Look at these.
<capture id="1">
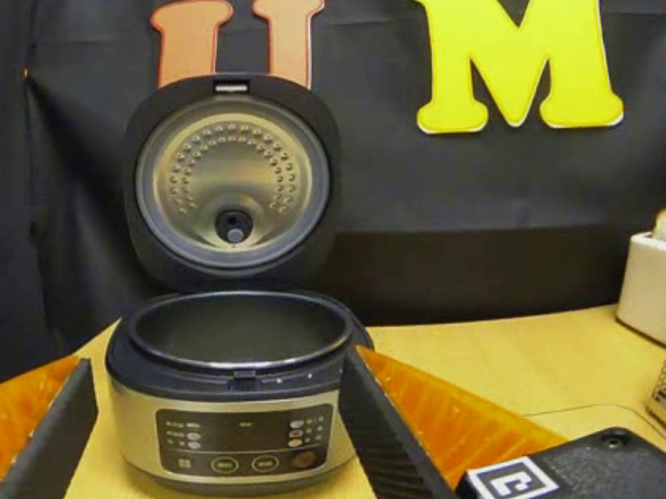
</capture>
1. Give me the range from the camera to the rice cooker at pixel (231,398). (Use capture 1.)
0.318 m
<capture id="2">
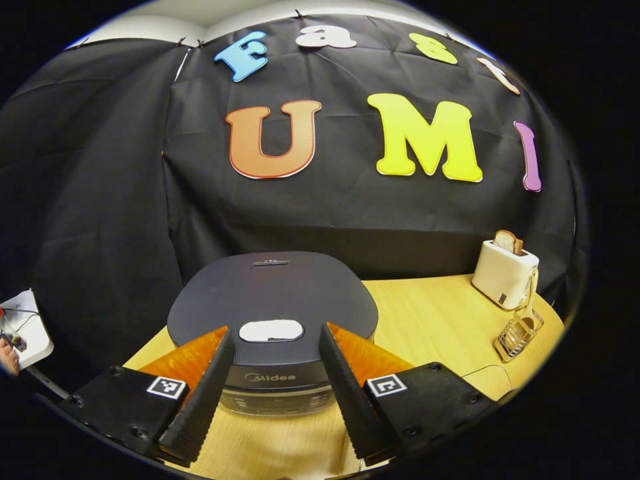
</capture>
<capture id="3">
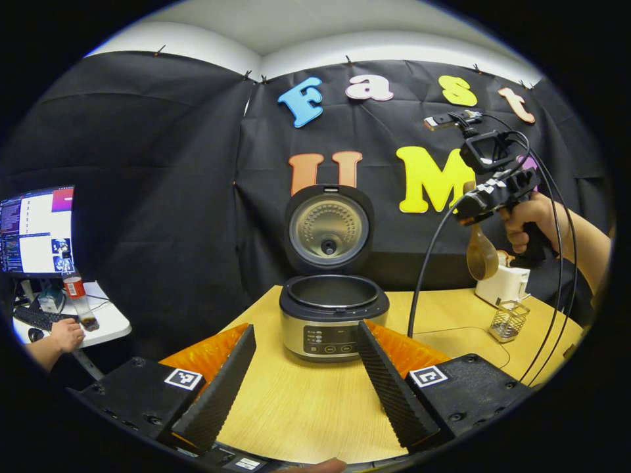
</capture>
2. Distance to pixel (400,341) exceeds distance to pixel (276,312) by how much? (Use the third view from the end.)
0.285 m
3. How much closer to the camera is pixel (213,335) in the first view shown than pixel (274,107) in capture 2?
0.130 m
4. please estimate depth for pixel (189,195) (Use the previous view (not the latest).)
0.620 m
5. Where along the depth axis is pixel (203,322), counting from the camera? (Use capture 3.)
0.785 m
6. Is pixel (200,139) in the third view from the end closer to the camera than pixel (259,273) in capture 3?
yes
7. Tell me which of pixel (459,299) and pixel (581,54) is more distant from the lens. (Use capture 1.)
pixel (459,299)
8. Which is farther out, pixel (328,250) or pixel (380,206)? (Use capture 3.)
pixel (380,206)
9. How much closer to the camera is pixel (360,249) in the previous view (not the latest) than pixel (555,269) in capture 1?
0.168 m
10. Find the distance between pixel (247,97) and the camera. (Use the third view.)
0.899 m
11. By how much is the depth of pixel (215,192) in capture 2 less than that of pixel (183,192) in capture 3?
0.128 m
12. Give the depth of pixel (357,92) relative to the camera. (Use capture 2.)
0.470 m
